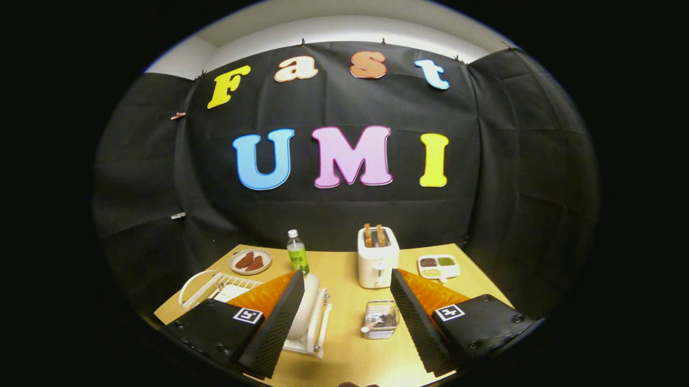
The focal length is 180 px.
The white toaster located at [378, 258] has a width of 12 cm.
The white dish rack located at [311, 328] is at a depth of 28 cm.
